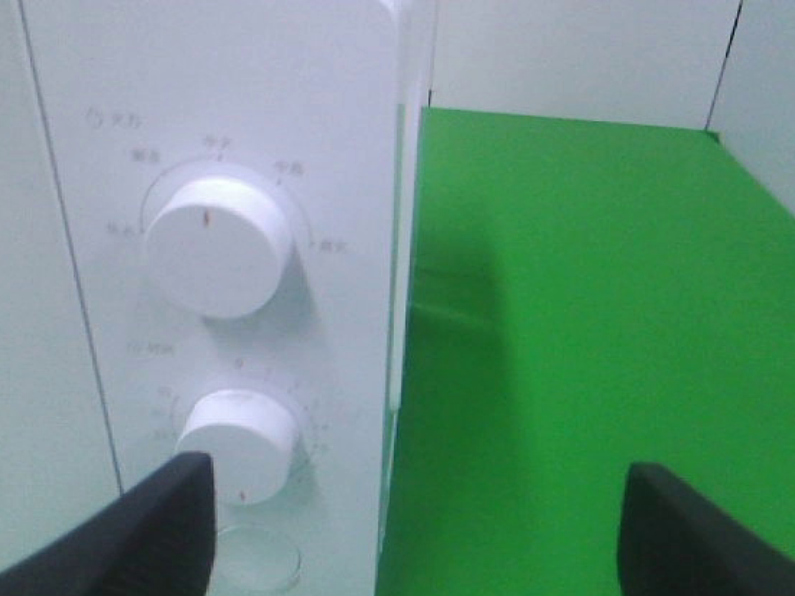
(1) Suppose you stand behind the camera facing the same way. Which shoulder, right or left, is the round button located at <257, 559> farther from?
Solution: right
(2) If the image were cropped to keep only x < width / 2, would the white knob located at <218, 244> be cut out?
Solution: no
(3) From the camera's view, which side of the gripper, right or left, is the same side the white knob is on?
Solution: left
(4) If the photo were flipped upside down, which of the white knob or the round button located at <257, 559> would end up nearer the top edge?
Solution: the round button
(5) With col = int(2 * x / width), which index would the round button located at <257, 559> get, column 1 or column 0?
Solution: column 0
